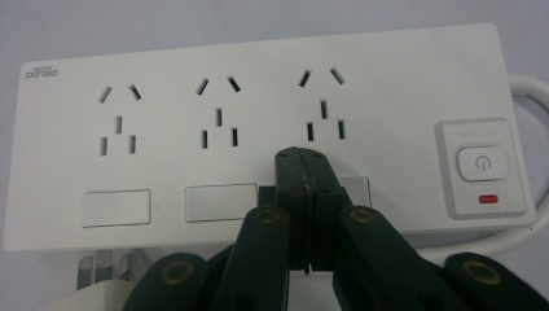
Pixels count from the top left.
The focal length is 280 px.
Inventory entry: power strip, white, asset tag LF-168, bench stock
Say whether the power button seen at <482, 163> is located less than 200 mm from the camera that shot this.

yes

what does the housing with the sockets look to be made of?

It looks like smooth, hard plastic.

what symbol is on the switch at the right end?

It has a power symbol, a broken circle with a short line at the gap.

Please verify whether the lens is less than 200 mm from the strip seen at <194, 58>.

yes

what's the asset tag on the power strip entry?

The asset tag is LF-168.

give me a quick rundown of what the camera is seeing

A white power strip is lying on a plain pale surface, with its cable looping around the right side. Dark gripper jaws reach in from the bottom and cover part of the strip's lower edge. Part of a plug with metal prongs shows at the lower left.

